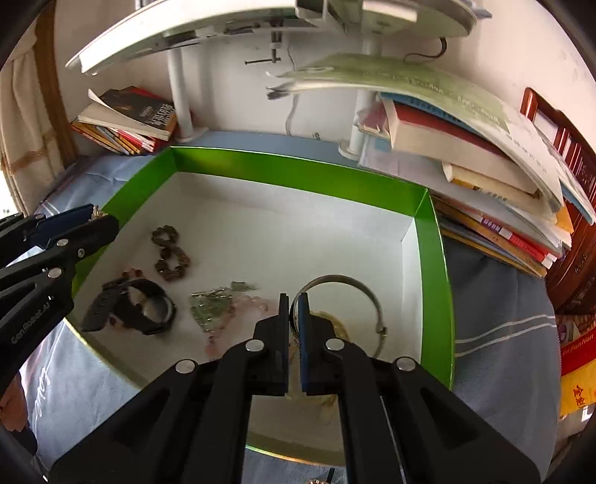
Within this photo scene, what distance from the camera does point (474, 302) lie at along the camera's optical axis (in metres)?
0.168

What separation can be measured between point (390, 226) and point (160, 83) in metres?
0.568

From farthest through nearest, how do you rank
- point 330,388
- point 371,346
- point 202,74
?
point 202,74, point 371,346, point 330,388

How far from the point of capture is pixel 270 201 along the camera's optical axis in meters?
0.232

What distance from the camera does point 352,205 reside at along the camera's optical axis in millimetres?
211

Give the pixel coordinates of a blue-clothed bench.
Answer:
(499, 298)

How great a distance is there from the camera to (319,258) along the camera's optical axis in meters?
0.207

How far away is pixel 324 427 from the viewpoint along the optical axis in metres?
0.116

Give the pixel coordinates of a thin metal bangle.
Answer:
[345,305]

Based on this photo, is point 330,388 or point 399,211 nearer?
point 330,388

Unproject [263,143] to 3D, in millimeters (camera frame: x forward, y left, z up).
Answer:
(401, 59, 185)

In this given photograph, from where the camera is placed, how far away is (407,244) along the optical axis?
0.661 ft

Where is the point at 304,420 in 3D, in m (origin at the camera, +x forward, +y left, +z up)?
(0.120, -0.007, -0.121)

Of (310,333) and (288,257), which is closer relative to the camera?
(310,333)

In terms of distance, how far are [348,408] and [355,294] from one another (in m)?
0.143

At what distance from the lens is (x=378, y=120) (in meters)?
0.206

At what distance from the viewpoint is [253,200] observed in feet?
0.777

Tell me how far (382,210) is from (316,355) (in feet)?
0.543

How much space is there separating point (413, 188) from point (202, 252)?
0.205 metres
